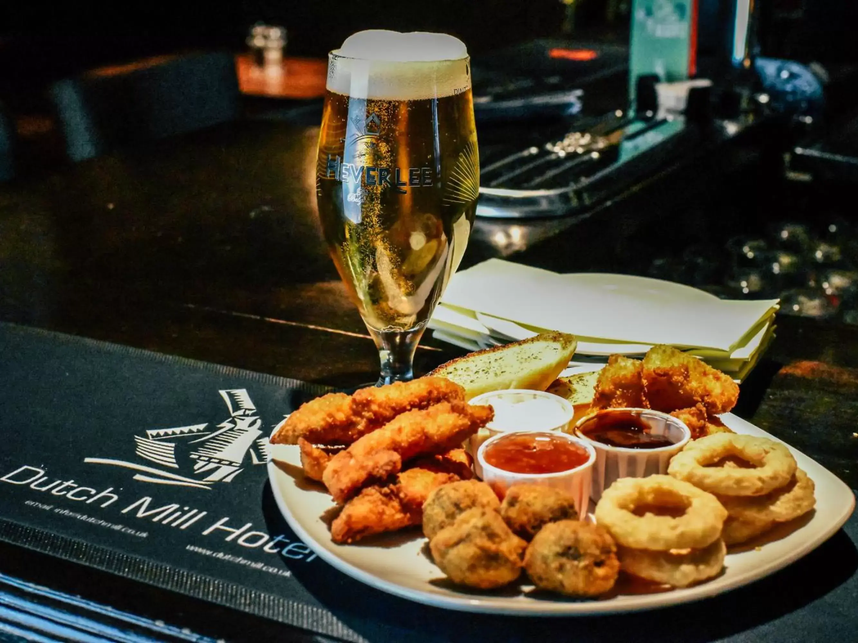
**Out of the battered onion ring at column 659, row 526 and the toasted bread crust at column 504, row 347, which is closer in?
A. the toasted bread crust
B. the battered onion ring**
B

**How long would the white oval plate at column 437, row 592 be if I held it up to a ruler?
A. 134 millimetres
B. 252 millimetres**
B

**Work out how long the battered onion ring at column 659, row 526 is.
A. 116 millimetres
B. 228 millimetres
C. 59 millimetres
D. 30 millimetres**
C

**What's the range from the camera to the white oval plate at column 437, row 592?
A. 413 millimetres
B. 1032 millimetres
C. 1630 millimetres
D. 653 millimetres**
D

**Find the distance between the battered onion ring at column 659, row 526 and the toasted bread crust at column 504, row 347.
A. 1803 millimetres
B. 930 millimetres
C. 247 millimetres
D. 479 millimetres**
C

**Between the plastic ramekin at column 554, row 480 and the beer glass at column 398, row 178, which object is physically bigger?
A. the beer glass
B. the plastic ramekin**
A

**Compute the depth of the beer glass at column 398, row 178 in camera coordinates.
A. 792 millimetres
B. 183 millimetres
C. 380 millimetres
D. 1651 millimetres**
A

